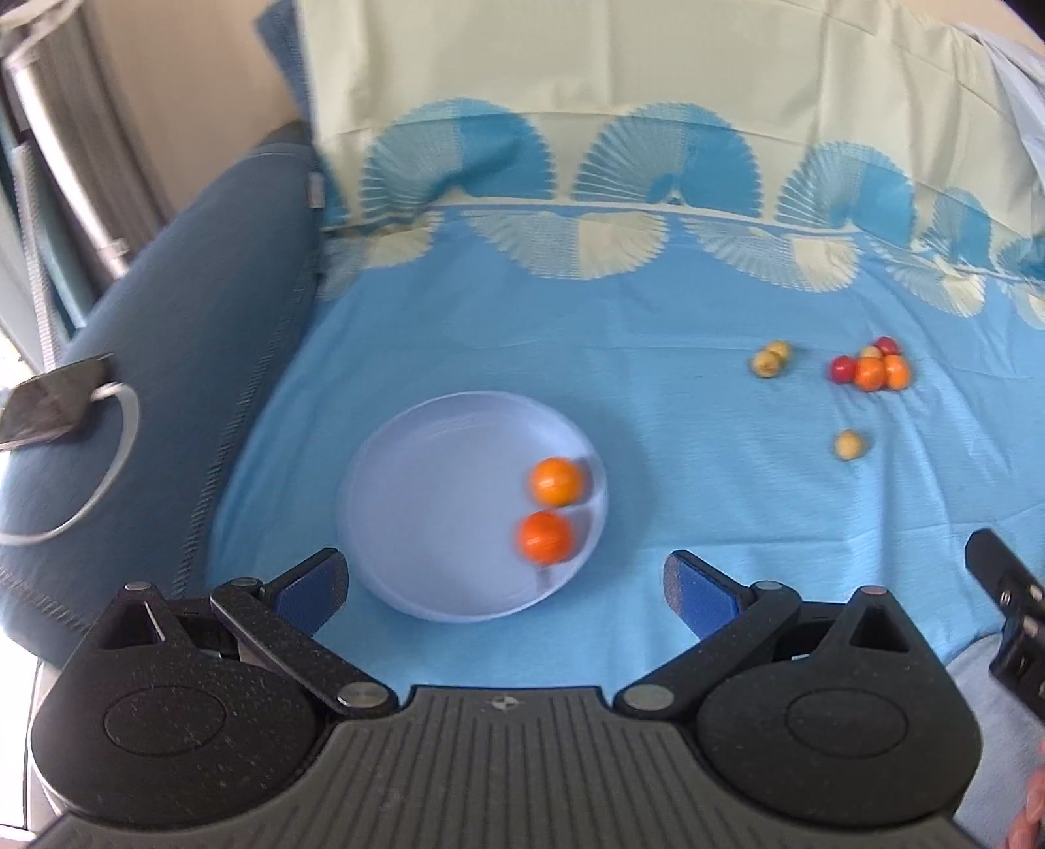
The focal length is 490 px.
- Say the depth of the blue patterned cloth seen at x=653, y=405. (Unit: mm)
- I'd estimate 413mm.
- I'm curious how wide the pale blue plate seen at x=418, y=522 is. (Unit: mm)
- It measures about 197mm.
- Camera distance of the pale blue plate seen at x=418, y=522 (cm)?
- Looks like 35.6cm.
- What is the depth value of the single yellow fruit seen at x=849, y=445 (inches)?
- Roughly 13.8in.
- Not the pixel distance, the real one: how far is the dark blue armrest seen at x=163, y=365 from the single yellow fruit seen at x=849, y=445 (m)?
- Estimated: 0.578m.
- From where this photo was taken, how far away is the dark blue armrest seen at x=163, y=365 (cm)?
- Somewhere near 31.4cm.
